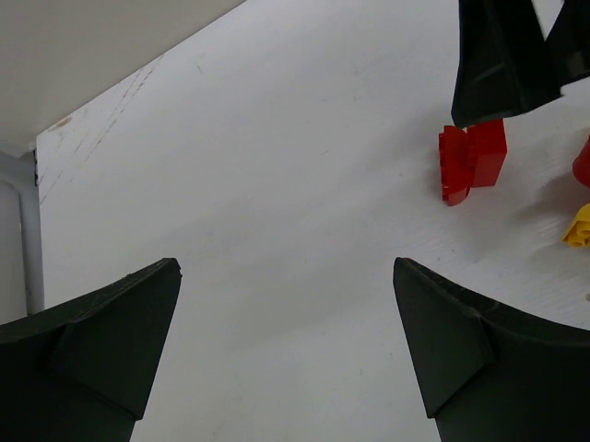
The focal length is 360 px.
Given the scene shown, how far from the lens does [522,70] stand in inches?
6.00

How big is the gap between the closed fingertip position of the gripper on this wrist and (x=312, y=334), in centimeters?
19.4

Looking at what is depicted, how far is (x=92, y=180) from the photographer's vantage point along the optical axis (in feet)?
1.59

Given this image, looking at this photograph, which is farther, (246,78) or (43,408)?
(246,78)

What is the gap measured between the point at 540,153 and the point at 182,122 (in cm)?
39.1

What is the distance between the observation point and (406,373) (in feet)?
0.95

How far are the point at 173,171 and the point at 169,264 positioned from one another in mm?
324

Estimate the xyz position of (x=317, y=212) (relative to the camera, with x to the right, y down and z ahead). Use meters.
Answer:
(0.020, -0.014, 0.358)

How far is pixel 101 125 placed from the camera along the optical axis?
0.51 m

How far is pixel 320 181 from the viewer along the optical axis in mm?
366

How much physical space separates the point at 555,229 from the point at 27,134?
2.296 ft

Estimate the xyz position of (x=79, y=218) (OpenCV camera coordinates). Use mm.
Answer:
(-288, -10, 473)

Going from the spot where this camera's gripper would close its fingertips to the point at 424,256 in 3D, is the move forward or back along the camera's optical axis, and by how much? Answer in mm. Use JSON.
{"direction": "forward", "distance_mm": 162}

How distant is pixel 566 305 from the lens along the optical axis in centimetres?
26.7

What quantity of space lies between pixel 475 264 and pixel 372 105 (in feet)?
0.61

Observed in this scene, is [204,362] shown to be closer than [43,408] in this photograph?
No

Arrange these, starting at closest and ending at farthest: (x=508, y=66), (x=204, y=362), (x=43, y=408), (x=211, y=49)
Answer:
1. (x=43, y=408)
2. (x=508, y=66)
3. (x=204, y=362)
4. (x=211, y=49)

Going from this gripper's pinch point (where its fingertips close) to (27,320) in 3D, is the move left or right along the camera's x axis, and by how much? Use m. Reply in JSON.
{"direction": "left", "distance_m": 0.059}

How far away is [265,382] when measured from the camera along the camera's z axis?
32.7 cm

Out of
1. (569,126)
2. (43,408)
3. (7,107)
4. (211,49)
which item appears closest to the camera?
(43,408)

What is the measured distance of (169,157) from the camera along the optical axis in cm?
44.8

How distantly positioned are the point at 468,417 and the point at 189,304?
0.33 m

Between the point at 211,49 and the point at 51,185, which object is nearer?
the point at 211,49

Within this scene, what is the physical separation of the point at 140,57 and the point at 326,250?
1.310 ft

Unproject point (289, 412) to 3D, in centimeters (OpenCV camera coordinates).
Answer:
(-0.7, 16.2, 31.2)

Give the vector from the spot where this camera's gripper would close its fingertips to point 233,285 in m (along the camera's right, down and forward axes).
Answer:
(-0.059, 0.044, 0.217)

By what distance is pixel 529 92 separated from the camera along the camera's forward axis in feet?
0.50
